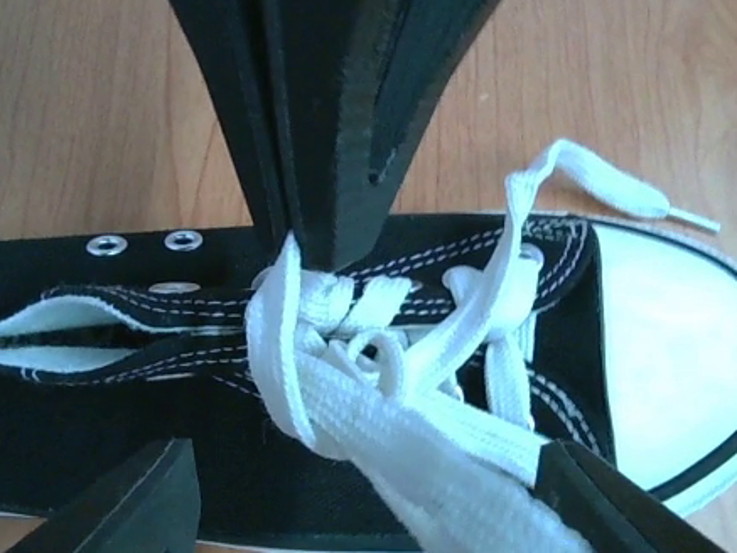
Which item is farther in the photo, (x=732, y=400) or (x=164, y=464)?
(x=732, y=400)

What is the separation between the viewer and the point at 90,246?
15.2 centimetres

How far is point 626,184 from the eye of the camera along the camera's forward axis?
21.4cm

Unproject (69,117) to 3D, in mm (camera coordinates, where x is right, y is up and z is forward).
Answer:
(-94, 50, 205)

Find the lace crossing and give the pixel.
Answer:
(311, 319)

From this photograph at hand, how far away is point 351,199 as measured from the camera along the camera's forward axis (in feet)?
0.316

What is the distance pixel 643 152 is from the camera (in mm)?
224

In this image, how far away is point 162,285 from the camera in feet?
0.481

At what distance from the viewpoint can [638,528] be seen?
70mm

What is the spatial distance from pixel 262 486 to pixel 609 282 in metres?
0.094

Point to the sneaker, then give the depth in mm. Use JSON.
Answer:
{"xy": [34, 327], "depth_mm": 134}

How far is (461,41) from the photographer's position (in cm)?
10.0

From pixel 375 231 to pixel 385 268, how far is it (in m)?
0.052

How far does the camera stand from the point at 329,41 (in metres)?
0.077

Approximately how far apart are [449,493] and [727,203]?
0.183 m

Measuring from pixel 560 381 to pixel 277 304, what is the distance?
81mm

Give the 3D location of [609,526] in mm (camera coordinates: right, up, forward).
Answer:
(27, -28, 75)

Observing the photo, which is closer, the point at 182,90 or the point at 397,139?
the point at 397,139

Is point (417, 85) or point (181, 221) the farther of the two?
point (181, 221)
